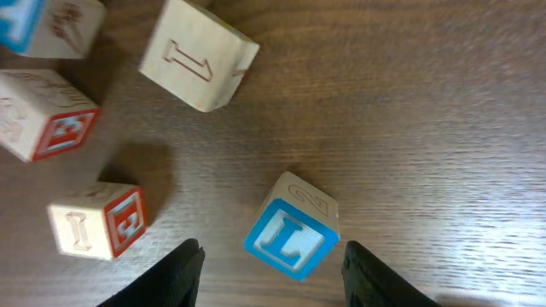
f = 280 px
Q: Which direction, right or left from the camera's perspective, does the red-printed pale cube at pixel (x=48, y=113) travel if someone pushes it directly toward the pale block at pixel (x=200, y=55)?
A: right
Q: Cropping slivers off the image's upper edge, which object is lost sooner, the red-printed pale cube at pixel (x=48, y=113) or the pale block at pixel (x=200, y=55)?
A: the pale block
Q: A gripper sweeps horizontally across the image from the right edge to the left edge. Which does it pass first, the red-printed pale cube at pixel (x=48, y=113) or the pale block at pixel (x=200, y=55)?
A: the pale block
